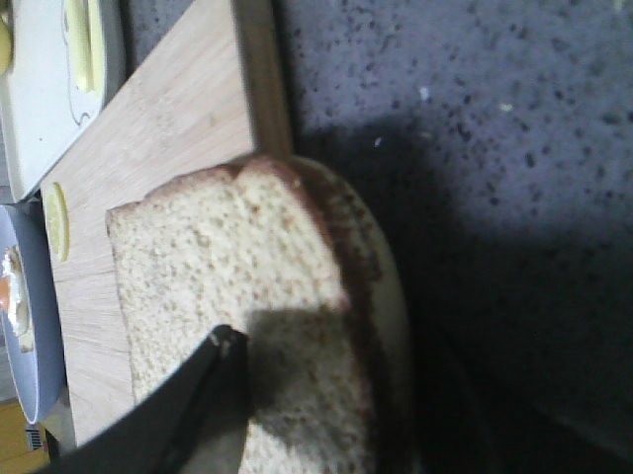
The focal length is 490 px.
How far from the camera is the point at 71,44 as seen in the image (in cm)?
31.0

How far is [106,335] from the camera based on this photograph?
29.3 centimetres

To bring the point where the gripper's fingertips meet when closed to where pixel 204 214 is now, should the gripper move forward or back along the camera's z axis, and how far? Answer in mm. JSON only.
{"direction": "forward", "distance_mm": 19}

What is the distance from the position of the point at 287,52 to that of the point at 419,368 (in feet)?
0.38

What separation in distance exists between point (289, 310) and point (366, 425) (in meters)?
0.03

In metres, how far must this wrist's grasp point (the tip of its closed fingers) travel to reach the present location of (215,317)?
0.04

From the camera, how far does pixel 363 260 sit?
0.10m

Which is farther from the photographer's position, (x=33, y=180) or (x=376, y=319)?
(x=33, y=180)

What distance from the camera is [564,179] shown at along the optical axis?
9.7cm

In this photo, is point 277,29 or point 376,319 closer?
point 376,319

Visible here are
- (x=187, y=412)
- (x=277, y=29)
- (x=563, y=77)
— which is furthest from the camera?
(x=277, y=29)

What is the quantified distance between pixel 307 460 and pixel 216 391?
0.104ft

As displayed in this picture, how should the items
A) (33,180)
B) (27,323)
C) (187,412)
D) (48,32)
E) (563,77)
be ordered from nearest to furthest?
(187,412) < (563,77) < (48,32) < (27,323) < (33,180)

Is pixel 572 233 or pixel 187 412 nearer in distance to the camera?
pixel 187 412

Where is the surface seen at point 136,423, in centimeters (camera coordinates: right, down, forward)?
(-2.5, 2.8, 7.1)

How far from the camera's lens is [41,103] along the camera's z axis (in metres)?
0.43

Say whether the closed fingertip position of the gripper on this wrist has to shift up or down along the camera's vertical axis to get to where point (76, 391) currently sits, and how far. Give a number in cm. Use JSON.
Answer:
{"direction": "down", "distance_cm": 9.0}

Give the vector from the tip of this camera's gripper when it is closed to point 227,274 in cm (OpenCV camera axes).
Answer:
(-2.5, -1.9, 1.1)

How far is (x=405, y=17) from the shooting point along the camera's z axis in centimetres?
12.4

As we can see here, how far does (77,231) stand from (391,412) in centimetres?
29.1

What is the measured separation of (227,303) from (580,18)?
10.1cm

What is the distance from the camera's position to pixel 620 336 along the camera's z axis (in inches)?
3.60

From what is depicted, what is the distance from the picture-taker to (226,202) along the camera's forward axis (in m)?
0.12

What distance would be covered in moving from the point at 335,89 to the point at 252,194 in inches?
1.94

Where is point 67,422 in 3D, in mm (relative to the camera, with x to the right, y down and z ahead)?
(-232, 186, 464)

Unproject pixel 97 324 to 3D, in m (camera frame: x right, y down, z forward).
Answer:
(-0.135, 0.062, 0.306)

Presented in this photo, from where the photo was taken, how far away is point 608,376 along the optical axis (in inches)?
3.68
